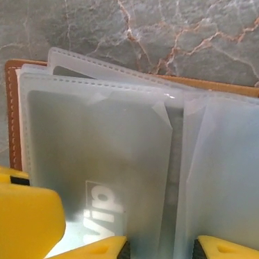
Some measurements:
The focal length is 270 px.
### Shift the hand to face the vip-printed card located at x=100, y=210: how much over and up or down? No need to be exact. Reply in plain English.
That's 2 cm left and 1 cm up.

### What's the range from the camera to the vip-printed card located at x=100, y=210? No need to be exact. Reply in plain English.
Approximately 9 cm.

